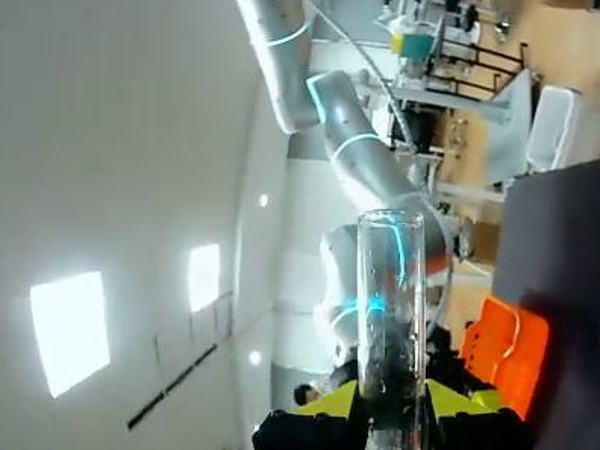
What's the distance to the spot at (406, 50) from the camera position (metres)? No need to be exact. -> 2.1 m.
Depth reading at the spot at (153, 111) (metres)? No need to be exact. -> 2.1 m.
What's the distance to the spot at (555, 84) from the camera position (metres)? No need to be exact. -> 1.4 m.
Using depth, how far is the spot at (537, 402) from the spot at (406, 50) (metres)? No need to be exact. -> 2.5 m.
